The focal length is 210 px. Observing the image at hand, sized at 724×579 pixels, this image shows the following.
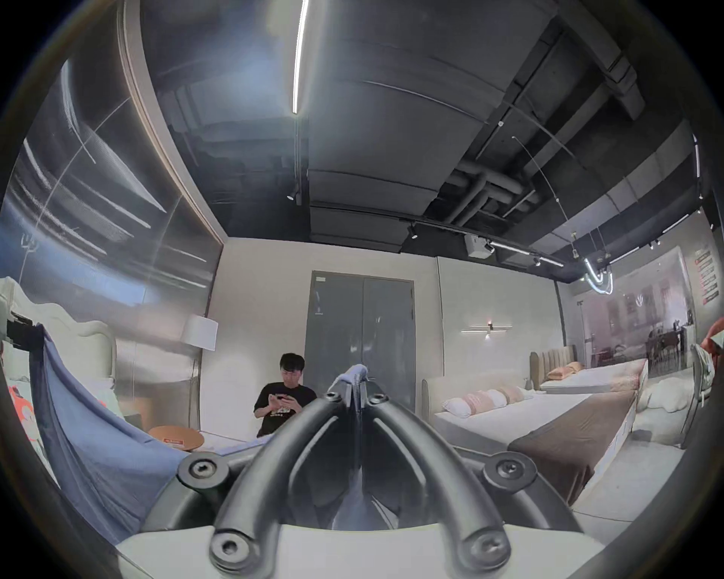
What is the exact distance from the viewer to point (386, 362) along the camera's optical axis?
2.66 m

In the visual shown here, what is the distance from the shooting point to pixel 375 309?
2856 mm

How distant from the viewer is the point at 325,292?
2.80 m

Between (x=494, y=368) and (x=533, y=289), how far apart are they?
207.5 cm

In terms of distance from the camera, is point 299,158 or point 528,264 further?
point 528,264

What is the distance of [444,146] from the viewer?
4.653 feet

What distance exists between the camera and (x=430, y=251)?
3347 millimetres

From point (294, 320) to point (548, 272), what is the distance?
5.46m

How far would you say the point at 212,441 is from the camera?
1658mm

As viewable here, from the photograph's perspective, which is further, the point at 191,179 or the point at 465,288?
the point at 465,288

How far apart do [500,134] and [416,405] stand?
162.37 inches

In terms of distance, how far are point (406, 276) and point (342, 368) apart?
1.59 m

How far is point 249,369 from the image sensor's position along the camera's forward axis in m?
2.24

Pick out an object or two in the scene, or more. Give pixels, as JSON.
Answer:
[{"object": "T-shirt", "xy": [98, 449]}]

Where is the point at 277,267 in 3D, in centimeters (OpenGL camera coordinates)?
(-115.2, 32.4, -277.4)

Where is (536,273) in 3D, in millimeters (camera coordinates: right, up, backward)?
(4009, 389, -3854)

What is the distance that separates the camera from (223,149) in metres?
2.04

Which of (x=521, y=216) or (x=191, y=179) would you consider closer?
(x=191, y=179)
